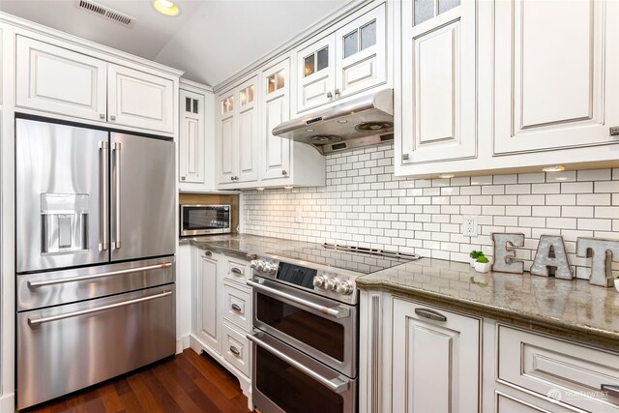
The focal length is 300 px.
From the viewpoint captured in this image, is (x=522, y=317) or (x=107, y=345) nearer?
(x=522, y=317)

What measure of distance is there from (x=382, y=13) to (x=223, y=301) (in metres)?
2.23

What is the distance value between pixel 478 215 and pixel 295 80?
1521mm

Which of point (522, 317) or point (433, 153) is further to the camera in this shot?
point (433, 153)

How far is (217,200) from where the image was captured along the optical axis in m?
3.37

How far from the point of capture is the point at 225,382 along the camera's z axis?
2238mm

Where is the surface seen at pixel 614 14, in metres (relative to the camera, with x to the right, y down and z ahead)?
(1.04, -0.65, 1.00)

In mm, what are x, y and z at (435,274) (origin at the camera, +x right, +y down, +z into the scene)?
(606, 325, 1422)

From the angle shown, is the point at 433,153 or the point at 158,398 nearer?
the point at 433,153

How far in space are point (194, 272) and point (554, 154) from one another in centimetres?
267

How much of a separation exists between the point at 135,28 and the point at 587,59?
9.23 ft

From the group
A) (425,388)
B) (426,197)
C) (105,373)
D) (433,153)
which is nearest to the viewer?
(425,388)

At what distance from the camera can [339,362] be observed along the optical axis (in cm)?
143

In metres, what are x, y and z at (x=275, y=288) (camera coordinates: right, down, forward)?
(-0.21, 0.50, 1.79)

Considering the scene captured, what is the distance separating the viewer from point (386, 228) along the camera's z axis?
203 centimetres

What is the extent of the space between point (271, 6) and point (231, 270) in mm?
1879

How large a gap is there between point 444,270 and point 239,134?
2.08m

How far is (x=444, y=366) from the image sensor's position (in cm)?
114

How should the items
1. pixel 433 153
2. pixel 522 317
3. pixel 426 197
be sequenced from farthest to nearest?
1. pixel 426 197
2. pixel 433 153
3. pixel 522 317

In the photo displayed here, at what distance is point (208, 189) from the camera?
10.0ft

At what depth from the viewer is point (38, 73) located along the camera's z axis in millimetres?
1945

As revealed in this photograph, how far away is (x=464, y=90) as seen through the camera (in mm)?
1338

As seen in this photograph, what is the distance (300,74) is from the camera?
7.02 feet
